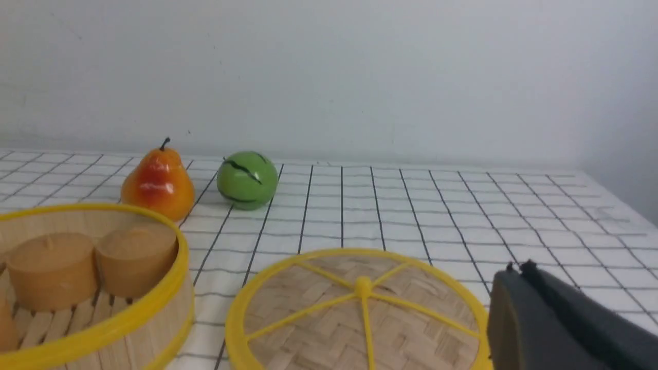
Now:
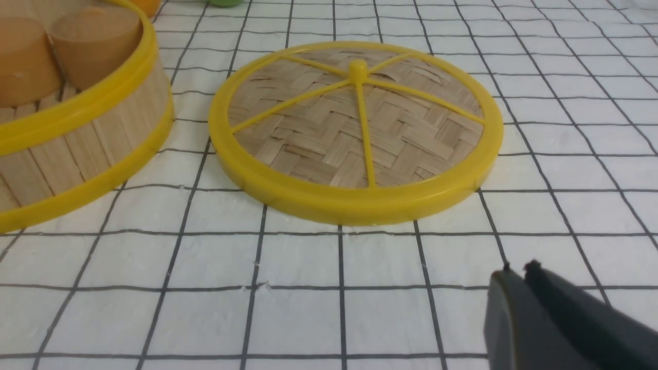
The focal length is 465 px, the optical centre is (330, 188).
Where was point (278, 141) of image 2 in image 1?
[288, 353]
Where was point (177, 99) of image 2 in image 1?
[197, 302]
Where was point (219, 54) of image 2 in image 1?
[240, 255]
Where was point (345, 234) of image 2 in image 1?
out of view
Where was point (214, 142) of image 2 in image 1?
[228, 350]
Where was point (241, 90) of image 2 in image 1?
[257, 297]
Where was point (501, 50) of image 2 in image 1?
[492, 258]
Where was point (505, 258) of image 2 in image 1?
out of view
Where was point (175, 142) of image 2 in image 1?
[192, 346]
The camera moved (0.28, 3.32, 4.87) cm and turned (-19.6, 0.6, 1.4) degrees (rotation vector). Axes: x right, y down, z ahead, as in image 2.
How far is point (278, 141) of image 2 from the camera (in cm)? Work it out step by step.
In image 1: (288, 353)
Lens distortion: small
Without the rotation = (288, 353) rotated by (19.6, -0.6, -1.4) degrees = (288, 189)
Shift in y = 189 - 141 = 48 px
Pixels from centre = 189 - 188 = 1 px
Depth = (focal length * move down - pixels from centre * move ahead) / shift = (465 * 3.32 - 1 * 4.87) / 48 = (1543.8 - 4.87) / 48 = 1538.93 / 48 = 32.1 cm
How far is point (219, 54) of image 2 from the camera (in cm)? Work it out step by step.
In image 1: (240, 255)
Lens distortion: small
Without the rotation = (240, 255) rotated by (19.6, -0.6, -1.4) degrees = (234, 97)
Shift in y = 97 - 54 = 43 px
Pixels from centre = 97 - 188 = -91 px
Depth = (focal length * move down - pixels from centre * move ahead) / shift = (465 * 3.32 - (-91) * 4.87) / 43 = (1543.8 - (-443.17)) / 43 = 1986.97 / 43 = 46.2 cm
